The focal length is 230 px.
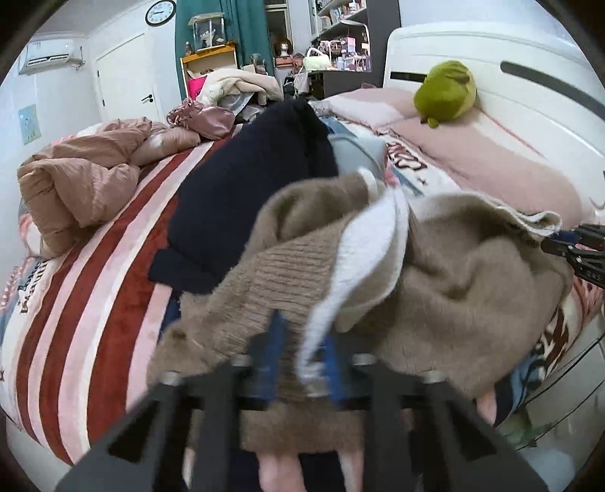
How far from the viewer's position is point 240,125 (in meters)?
1.06

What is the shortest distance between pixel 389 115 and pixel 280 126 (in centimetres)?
73.8

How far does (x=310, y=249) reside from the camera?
5.23 inches

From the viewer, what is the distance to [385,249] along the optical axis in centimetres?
12.6

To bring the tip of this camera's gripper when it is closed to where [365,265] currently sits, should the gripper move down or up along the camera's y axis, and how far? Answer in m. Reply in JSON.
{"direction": "up", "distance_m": 0.029}

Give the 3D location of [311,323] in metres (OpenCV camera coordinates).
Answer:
(0.005, 0.034, 0.111)

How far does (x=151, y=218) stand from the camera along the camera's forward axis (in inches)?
16.39

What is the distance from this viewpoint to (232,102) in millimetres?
1400

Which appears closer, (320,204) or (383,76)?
(320,204)

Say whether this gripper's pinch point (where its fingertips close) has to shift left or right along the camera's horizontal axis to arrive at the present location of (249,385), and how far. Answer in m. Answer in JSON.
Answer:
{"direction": "left", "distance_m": 0.018}

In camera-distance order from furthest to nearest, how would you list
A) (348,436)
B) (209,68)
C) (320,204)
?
(209,68) > (320,204) > (348,436)

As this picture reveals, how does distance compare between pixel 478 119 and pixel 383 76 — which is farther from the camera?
pixel 383 76

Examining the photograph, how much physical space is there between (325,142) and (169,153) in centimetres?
81.6

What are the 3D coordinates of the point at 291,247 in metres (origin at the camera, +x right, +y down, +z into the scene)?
(-0.006, -0.005, 0.138)

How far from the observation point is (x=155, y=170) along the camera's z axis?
0.69 meters

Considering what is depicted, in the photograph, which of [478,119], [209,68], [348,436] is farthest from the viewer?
[209,68]

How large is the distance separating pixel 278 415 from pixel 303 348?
86 mm

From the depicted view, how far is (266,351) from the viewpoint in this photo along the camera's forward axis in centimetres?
8.6

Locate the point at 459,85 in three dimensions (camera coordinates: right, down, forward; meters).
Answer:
(0.515, -0.555, 0.467)

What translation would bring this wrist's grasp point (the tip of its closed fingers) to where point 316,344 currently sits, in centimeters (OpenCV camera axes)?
(0.7, 0.8, -2.5)

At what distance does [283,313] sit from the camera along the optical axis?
0.12m

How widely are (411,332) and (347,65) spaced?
1868mm

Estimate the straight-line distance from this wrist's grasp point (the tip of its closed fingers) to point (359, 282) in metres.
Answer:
0.04

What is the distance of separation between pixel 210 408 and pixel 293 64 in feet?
10.09

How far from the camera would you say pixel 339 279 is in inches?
4.69

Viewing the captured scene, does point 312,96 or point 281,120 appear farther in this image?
point 312,96

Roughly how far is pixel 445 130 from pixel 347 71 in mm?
979
